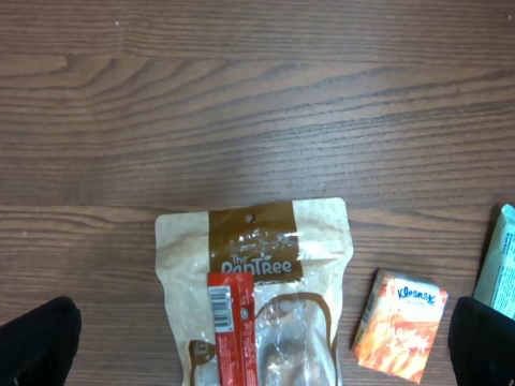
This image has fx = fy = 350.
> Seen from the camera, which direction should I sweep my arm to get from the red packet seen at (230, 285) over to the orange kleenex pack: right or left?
Right
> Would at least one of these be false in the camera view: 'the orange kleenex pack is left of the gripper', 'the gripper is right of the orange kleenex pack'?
Yes
